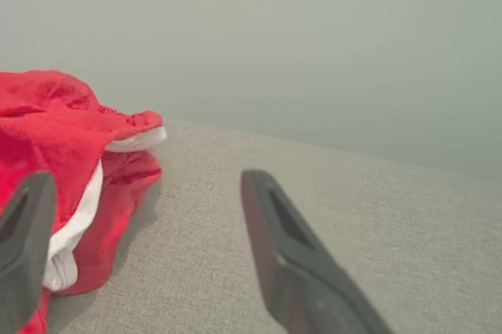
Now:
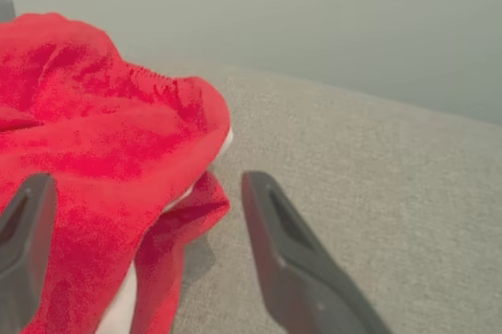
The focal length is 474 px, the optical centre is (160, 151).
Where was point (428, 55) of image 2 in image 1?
[341, 121]
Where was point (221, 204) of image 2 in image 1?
[157, 171]
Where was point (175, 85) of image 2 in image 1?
[133, 114]
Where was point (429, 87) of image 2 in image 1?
[346, 148]
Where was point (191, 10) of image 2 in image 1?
[155, 89]
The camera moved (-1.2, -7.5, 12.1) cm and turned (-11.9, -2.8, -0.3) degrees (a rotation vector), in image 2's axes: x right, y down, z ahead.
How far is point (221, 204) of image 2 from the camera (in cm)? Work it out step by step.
Same point in image 1: (157, 171)
Lens distortion: small
Corrected for the turn = (157, 171) rotated by (11.9, 2.8, 0.3) degrees = (181, 72)
Shift in y = 72 − 204 = -132 px
Pixels from centre = 72 − 151 = -79 px
Depth = (focal length × move down − pixels from centre × move ahead) / shift = (474 × (-7.5) − (-79) × 12.1) / (-132) = (-3555 − (-955.9)) / (-132) = -2599.1 / (-132) = 19.7 cm
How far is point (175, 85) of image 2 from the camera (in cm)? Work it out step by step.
Same point in image 1: (133, 114)
Lens distortion: small
Corrected for the turn = (133, 114) rotated by (11.9, 2.8, 0.3) degrees = (156, 12)
Shift in y = 12 − 85 = -73 px
Pixels from centre = 12 − 151 = -139 px
Depth = (focal length × move down − pixels from centre × move ahead) / shift = (474 × (-7.5) − (-139) × 12.1) / (-73) = (-3555 − (-1681.9)) / (-73) = -1873.1 / (-73) = 25.7 cm
